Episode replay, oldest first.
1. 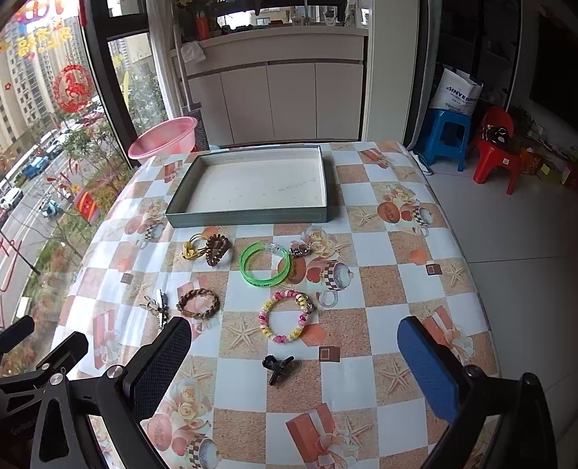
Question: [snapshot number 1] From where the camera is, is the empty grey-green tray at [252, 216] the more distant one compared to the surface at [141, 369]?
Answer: yes

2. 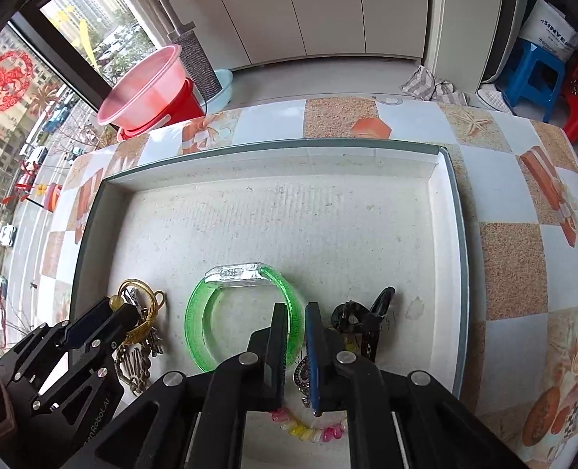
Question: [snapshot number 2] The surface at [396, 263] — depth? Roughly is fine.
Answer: 0.14 meters

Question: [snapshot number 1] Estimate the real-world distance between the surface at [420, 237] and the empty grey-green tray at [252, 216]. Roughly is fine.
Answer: 0.29 meters

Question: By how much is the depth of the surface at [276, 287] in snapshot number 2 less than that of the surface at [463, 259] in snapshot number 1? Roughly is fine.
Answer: 0.19 meters

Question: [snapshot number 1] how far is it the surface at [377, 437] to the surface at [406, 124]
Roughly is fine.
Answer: 1.60 meters

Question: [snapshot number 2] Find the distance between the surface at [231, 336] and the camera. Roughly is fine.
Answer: 0.14 meters

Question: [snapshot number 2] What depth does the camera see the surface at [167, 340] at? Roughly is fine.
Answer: 0.15 meters

